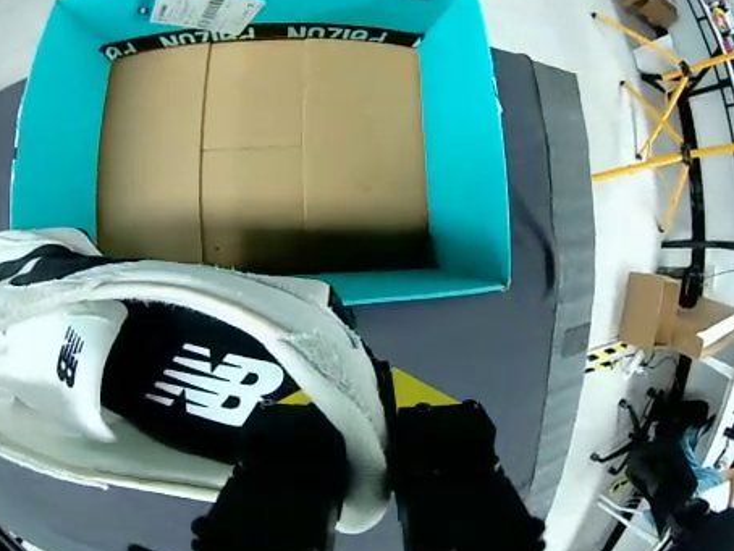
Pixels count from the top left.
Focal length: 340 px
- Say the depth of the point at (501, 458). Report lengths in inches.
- about 18.3 in
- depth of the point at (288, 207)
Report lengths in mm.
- about 349 mm
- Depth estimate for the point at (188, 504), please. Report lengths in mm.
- about 365 mm
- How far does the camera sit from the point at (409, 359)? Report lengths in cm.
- about 40.3 cm
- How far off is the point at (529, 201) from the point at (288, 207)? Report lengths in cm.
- about 31.2 cm
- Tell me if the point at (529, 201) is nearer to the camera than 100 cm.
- yes
